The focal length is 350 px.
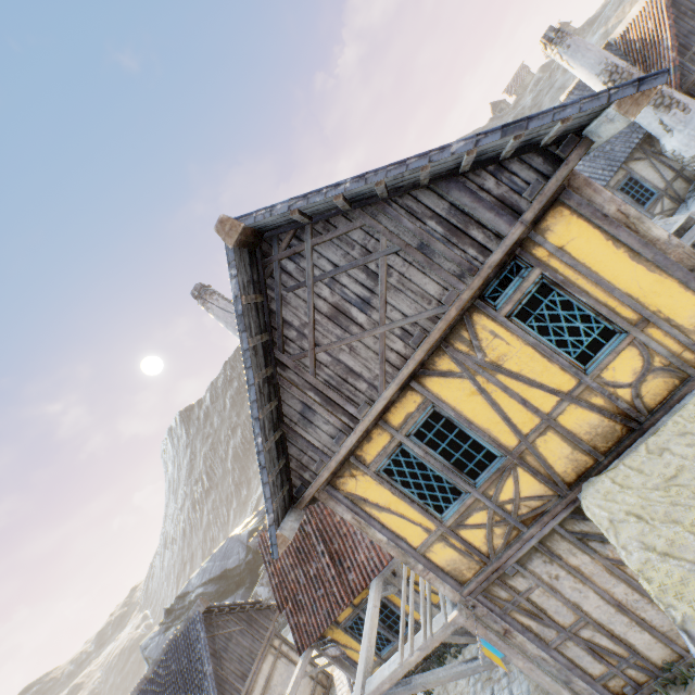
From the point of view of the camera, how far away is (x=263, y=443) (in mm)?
4766

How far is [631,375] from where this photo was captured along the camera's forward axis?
4.52 meters

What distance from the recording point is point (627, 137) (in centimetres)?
1303

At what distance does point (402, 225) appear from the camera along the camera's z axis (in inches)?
175

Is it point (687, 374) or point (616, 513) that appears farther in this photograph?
point (687, 374)

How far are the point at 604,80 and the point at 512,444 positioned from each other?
14476mm

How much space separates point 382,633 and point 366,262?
10551mm

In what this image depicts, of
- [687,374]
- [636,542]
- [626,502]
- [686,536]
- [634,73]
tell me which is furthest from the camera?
[634,73]

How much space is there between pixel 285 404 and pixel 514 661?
563 cm

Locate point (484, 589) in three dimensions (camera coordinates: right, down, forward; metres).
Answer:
(2.17, 3.82, 5.49)

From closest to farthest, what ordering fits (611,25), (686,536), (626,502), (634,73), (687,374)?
(686,536)
(626,502)
(687,374)
(634,73)
(611,25)

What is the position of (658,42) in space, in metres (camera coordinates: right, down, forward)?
(10.83, -10.61, 12.10)

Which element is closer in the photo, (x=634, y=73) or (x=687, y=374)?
(x=687, y=374)

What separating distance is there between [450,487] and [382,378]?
2.04m

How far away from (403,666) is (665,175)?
17.8m

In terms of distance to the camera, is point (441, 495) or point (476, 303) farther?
point (441, 495)

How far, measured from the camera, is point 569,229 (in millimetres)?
4344

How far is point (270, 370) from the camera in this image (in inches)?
200

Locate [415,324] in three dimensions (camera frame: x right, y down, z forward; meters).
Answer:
(0.92, -0.31, 4.69)

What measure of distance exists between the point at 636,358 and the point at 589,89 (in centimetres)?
1601

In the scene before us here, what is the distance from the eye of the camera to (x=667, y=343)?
4.37 meters

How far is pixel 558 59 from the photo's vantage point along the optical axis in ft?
41.0

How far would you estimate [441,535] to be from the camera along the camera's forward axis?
215 inches
